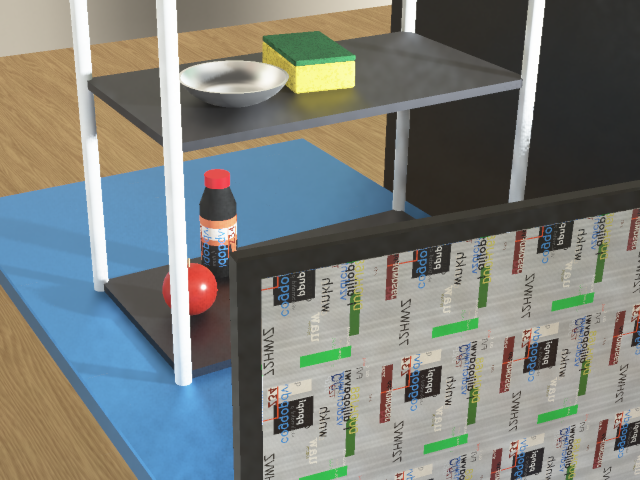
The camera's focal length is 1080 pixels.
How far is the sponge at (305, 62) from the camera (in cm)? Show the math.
Actual size ≈ 9.0 cm
Opposite edges: (274, 65), (354, 58)
Size in pixels = sqrt((354 - 274)^2 + (65 - 58)^2) = 80 px
Depth = focal length * actual size / size in pixels = 1080 * 9.0 / 80 = 121.5 cm
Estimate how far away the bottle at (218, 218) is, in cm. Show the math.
Actual size ≈ 13.2 cm
Opposite edges: (218, 169), (218, 277)
Size in pixels = 277 - 169 = 108 px
Depth = focal length * actual size / size in pixels = 1080 * 13.2 / 108 = 132.0 cm
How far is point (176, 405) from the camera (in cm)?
107.0
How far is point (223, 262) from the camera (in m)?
1.29
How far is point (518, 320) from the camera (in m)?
0.44
